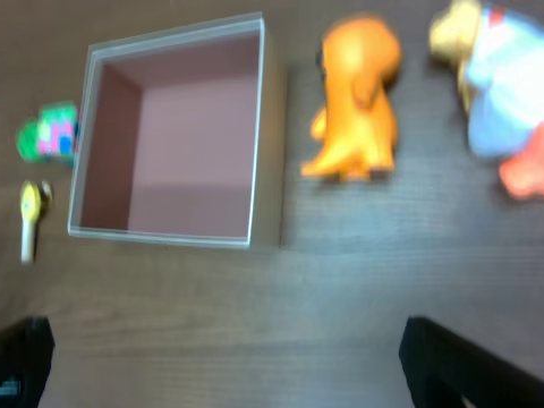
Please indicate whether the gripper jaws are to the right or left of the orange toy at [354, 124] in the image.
Left

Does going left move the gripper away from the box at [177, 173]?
No

